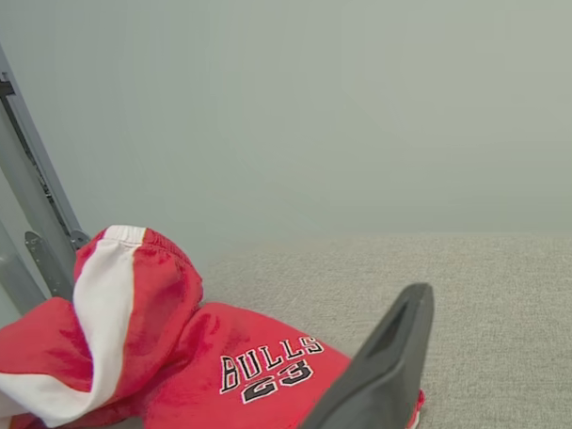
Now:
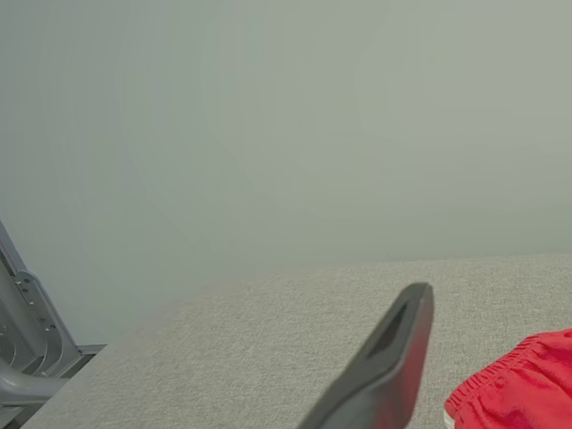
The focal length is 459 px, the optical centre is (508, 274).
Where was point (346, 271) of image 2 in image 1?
[384, 236]
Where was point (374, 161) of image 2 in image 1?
[414, 137]
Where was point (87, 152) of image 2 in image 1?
[142, 119]
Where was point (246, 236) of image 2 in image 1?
[287, 206]
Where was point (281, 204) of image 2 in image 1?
[322, 176]
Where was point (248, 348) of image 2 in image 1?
[291, 300]
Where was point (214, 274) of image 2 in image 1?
[255, 242]
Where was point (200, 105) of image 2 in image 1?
[250, 76]
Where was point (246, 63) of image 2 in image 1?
[295, 36]
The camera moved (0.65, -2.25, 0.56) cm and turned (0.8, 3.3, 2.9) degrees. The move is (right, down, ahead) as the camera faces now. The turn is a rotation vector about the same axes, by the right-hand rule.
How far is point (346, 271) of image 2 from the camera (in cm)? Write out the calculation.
Match in image 1: (384, 236)
Lens distortion: small
Without the rotation = (384, 236) rotated by (-0.8, -3.3, -2.9) degrees = (354, 249)
Shift in y = 249 - 271 = -22 px
Pixels from centre = 249 - 274 = -25 px
Depth = (focal length * move down - pixels from centre * move ahead) / shift = (459 * (-2.25) - (-25) * 0.56) / (-22) = (-1032.75 - (-14)) / (-22) = -1018.75 / (-22) = 46.3 cm
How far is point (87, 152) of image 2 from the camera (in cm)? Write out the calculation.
Match in image 1: (142, 119)
Lens distortion: too large to triangulate
Depth: about 67.7 cm
